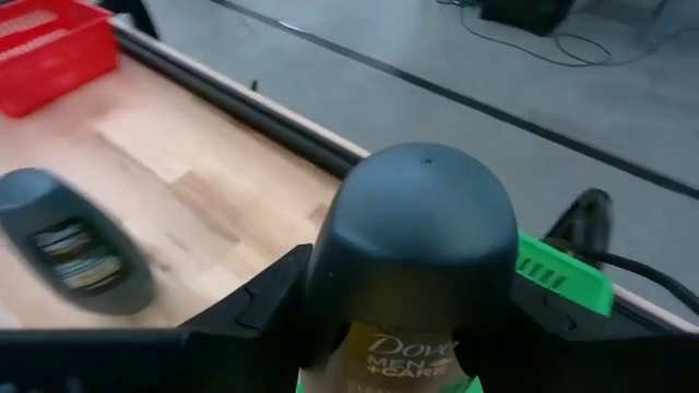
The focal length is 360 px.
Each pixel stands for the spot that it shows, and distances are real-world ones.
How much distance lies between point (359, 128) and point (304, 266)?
163.6cm

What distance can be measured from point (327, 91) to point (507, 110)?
0.930 meters

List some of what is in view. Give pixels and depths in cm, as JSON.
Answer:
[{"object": "Dove bottle", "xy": [421, 268], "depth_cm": 6.1}]

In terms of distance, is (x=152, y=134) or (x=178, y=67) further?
(x=178, y=67)

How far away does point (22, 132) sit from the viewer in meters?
0.345

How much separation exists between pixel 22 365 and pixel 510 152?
1.753 meters

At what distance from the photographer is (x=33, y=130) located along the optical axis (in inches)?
13.64

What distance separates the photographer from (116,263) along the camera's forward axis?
19.8 cm

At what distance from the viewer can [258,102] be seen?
35.6 centimetres

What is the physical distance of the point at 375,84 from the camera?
1.910 metres

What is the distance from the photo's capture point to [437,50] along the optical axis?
2157 mm

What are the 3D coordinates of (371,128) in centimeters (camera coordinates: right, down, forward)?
(10.5, -33.0, 168.6)

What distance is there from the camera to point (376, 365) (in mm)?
68

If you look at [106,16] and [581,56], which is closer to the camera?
[106,16]

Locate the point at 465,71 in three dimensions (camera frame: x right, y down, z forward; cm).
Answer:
(66.2, -72.0, 201.3)

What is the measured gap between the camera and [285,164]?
327mm

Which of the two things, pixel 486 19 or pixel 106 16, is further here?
pixel 486 19

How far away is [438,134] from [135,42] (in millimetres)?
1413
